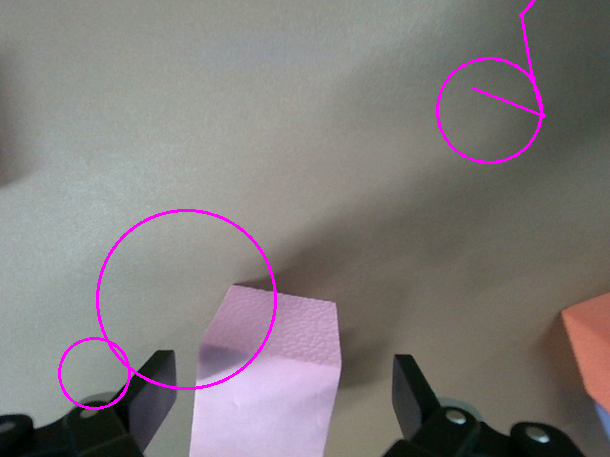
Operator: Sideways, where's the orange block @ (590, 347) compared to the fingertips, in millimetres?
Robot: right: 153
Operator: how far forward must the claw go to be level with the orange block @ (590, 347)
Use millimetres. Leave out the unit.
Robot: 21
